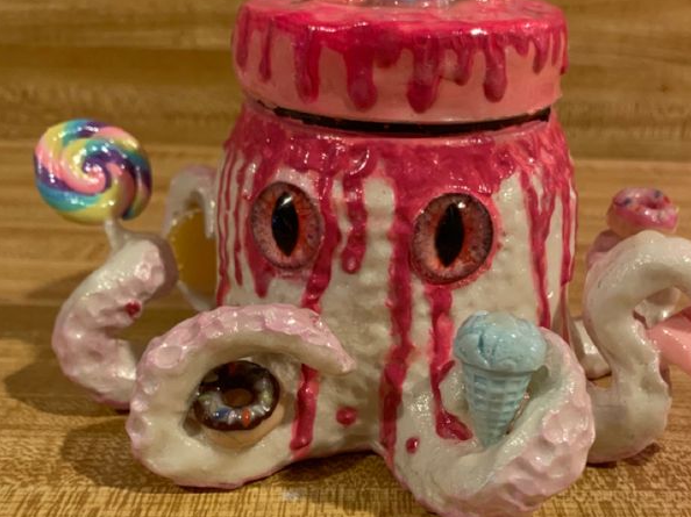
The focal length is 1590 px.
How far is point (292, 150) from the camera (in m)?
0.354
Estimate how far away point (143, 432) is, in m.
0.351
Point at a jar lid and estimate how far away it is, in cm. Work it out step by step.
Position in the image: (400, 55)
Endpoints: (233, 50), (565, 59)
Size in the image = √((565 − 233)² + (59 − 50)²) = 332 px
Physical size ≈ 7.2 cm
Distance from the camera = focal length × physical size ÷ size in the image = 1590 × 7.2 ÷ 332 = 34.5 cm
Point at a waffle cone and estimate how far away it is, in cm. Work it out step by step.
Position in the image: (493, 400)
Endpoints: (488, 446), (496, 372)
Size in the image = √((496 − 488)² + (446 − 372)²) = 74 px
Physical size ≈ 1.6 cm
Distance from the camera = focal length × physical size ÷ size in the image = 1590 × 1.6 ÷ 74 = 34.4 cm
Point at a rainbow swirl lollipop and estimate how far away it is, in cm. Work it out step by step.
Position in the image: (92, 171)
Endpoints: (35, 149), (149, 195)
Size in the image = √((149 − 35)² + (195 − 149)²) = 123 px
Physical size ≈ 3.0 cm
Distance from the camera = focal length × physical size ÷ size in the image = 1590 × 3.0 ÷ 123 = 38.8 cm
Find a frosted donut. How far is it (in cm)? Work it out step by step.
Position in the image: (236, 397)
Endpoints: (194, 413), (277, 381)
Size in the image = √((277 − 194)² + (413 − 381)²) = 89 px
Physical size ≈ 2.0 cm
Distance from the camera = focal length × physical size ÷ size in the image = 1590 × 2.0 ÷ 89 = 35.7 cm
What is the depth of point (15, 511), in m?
0.357
